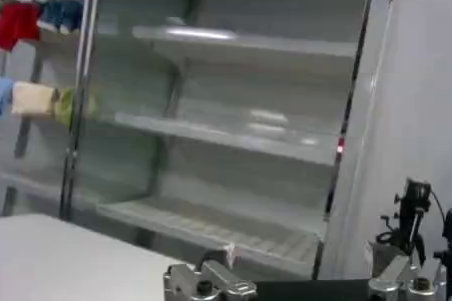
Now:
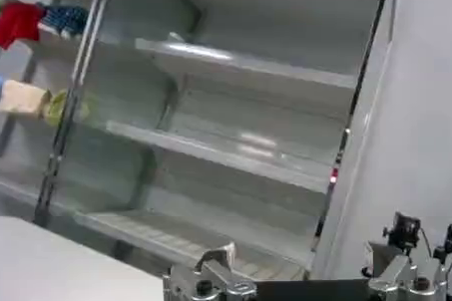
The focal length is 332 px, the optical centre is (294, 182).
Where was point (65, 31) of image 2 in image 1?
[63, 26]
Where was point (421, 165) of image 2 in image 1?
[430, 129]
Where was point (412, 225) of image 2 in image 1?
[423, 190]
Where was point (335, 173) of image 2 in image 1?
[342, 143]
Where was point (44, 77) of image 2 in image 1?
[51, 74]
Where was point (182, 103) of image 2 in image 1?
[186, 87]
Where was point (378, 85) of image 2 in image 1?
[381, 50]
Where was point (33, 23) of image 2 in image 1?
[32, 22]
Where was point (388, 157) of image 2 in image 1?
[396, 124]
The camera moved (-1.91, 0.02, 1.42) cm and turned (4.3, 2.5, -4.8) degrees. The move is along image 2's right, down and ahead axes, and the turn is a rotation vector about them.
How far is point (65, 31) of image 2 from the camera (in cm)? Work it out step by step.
Same point in image 1: (63, 26)
Lens distortion: small
Without the rotation = (63, 26) rotated by (-4.3, -2.5, 4.8) degrees = (62, 32)
Shift in x = 62 − 65 = -3 px, too small to triangulate
Estimated depth ≈ 132.2 cm
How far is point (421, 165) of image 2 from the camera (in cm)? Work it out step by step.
Same point in image 1: (430, 129)
Lens distortion: small
Without the rotation = (430, 129) rotated by (-4.3, -2.5, 4.8) degrees = (415, 166)
Shift in x = 415 − 421 = -6 px, too small to triangulate
Estimated depth ≈ 144.6 cm
